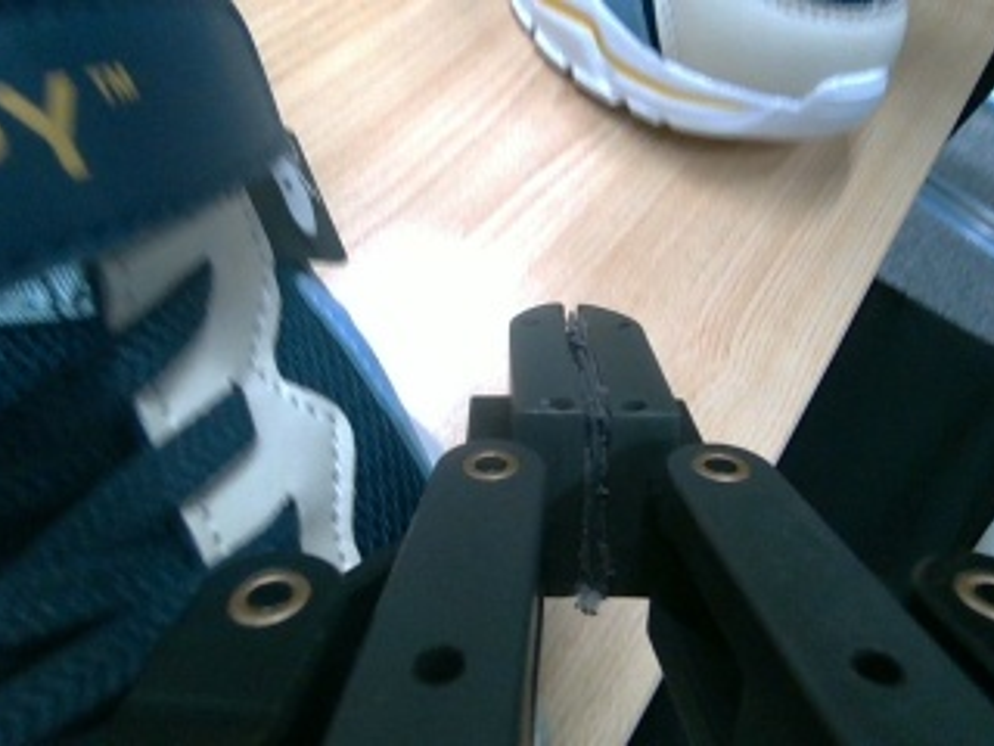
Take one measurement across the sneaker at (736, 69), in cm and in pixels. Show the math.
Actual size ≈ 8.5 cm
Edges: (563, 69), (889, 69)
Apparent size = 889 - 563 = 326 px
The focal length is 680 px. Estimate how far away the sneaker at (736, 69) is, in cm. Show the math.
Distance from the camera = focal length * actual size / apparent size = 680 * 8.5 / 326 = 17.7 cm
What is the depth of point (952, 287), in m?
1.114
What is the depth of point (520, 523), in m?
0.067
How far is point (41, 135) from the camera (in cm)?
5.3
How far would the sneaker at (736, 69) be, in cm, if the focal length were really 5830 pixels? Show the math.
Distance from the camera = focal length * actual size / apparent size = 5830 * 8.5 / 326 = 152.0 cm
